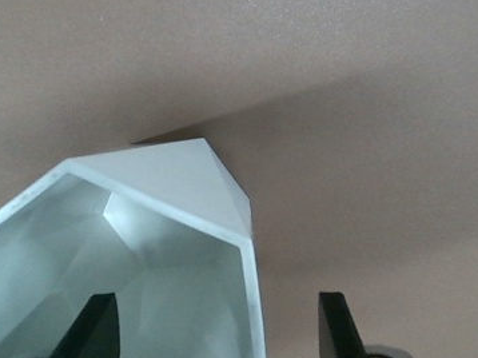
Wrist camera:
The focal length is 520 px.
(1) Point to the cup, then give the depth in centimetres. Write "N/A" for anything that's not in the picture.
Solution: (171, 190), 15cm
